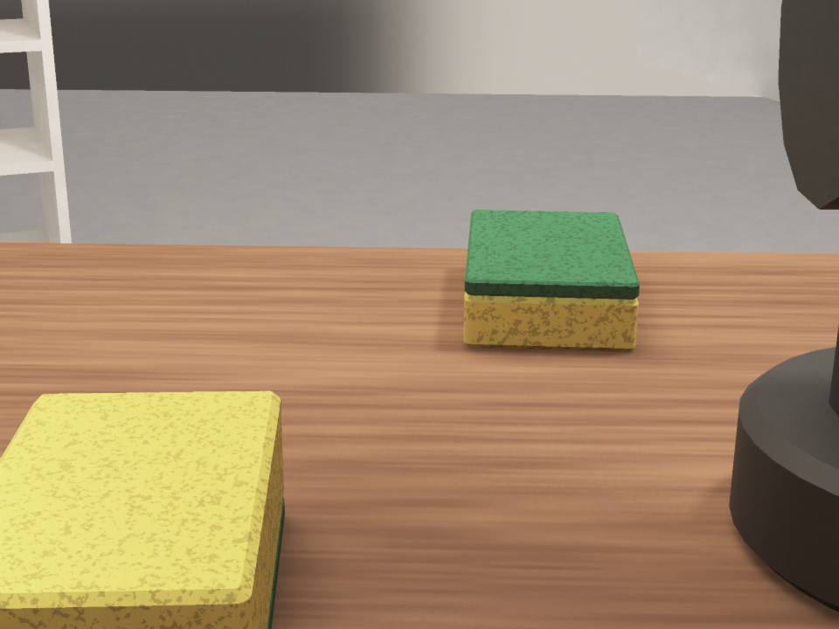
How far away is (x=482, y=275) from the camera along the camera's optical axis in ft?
1.438

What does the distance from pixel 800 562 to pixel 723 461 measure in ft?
0.238

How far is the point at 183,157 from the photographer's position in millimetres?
3716

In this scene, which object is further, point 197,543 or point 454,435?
point 454,435

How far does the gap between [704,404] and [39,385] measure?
21.7cm

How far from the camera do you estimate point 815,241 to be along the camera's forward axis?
293.1 centimetres

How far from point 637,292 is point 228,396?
0.173 meters

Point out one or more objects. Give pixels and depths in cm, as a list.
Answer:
- sponge (550, 281): 43.3 cm

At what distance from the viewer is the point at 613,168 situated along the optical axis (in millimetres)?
3616

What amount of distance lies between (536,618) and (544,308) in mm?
167

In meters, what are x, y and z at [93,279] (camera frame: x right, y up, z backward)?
(-0.134, 0.014, -0.513)

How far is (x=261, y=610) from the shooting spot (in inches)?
10.06

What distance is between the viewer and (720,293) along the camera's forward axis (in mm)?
501

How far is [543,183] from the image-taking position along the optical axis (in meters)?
3.438

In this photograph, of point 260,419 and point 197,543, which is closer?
point 197,543

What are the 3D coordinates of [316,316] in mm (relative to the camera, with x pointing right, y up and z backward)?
(-39, -1, -473)

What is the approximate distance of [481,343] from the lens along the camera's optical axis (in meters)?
0.442
